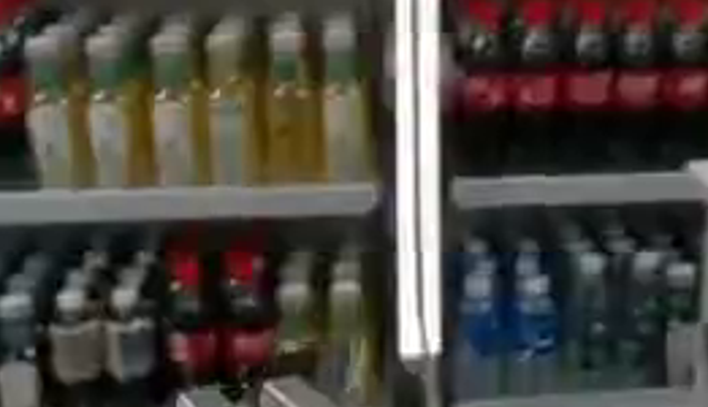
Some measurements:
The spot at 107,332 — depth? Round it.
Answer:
1.3 metres
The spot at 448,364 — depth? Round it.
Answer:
1.2 metres
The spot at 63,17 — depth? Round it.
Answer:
1.3 metres
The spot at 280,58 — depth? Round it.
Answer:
1.2 metres
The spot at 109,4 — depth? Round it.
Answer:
1.5 metres
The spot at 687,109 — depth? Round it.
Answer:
1.2 metres
